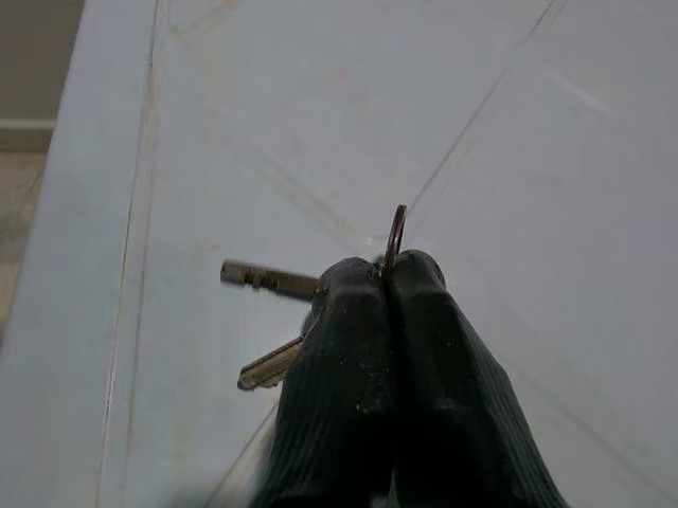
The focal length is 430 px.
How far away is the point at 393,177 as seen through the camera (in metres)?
0.140

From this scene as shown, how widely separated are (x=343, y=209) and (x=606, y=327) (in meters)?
0.082

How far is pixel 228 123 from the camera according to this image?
0.145m

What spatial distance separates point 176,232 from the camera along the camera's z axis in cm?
12.3

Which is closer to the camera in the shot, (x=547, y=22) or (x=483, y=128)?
(x=483, y=128)

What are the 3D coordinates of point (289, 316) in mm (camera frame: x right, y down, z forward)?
(-12, 18, 113)

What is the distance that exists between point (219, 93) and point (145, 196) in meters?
0.048

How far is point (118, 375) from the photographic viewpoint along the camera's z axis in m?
0.102

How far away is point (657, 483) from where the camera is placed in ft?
0.336

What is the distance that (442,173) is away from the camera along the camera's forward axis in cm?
14.3

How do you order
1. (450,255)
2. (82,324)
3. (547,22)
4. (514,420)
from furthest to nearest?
1. (547,22)
2. (450,255)
3. (82,324)
4. (514,420)

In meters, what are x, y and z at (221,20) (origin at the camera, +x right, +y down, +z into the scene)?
(-0.046, -0.090, 0.171)

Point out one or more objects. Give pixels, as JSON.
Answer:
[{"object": "metal ring", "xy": [396, 239]}]

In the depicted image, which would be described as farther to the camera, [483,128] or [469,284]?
[483,128]

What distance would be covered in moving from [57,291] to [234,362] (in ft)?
0.164

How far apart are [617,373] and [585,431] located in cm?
2.0

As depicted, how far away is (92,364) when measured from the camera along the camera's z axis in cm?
10.3

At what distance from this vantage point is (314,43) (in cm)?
16.9
